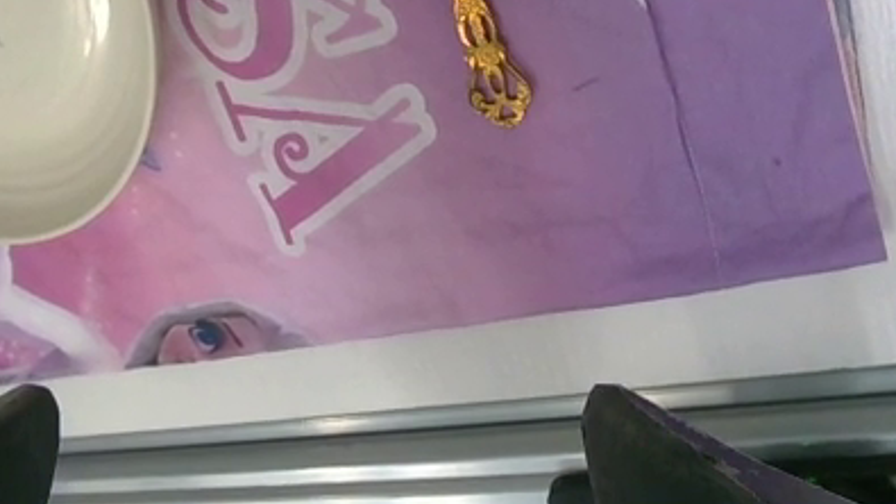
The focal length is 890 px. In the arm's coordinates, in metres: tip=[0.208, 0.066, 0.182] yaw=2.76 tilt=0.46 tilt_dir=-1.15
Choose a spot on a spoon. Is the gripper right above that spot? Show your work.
Spoon: at (500, 73)
Spot straight below the gripper: (502, 75)
Gap right in the picture ~ -0.001 m
Gap up in the picture ~ 0.000 m
Picture right, in the arm's axes = (cos(yaw), sin(yaw)) = (cos(2.76), sin(2.76)) = (-0.928, 0.372)
Picture up, in the arm's axes = (-sin(yaw), cos(yaw)) = (-0.372, -0.928)
Move = gap right * picture right + gap up * picture up = -0.001 * (-0.928, 0.372) + 0.000 * (-0.372, -0.928) = (0.001, 0.000) m
Target = tip + move = (0.208, 0.066) + (0.001, 0.000) = (0.209, 0.066) m
Distance to move = sqrt(0.001**2 + 0.000**2) = 0.001 m
Lined up (within 0.02 m)? 0.001 < 0.02, so yes
